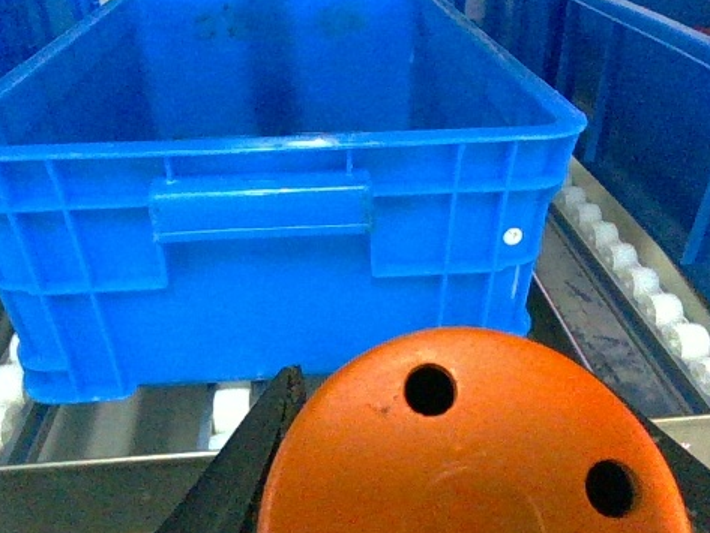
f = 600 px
Would you say the spot at (704, 376) sits under 0.19 m away from the camera? True or false?
Answer: False.
The spot at (469, 258) from the orange cap at (479, 503), distance, in m? Digits only.
Answer: 0.265
Please tell me the depth of the orange cap at (479, 503) as seen from the camera. Report lengths in m. Digits only.
Answer: 0.062
What's the distance from my viewpoint to the spot at (430, 287), in m? Digits only.
Answer: 0.330
If you stretched a string from the spot at (219, 47) straight to the spot at (632, 14), how long would it be, in m? Digits only.
Answer: 0.403
What depth does the camera see the spot at (632, 14) at, in m? Digits only.
Answer: 0.513
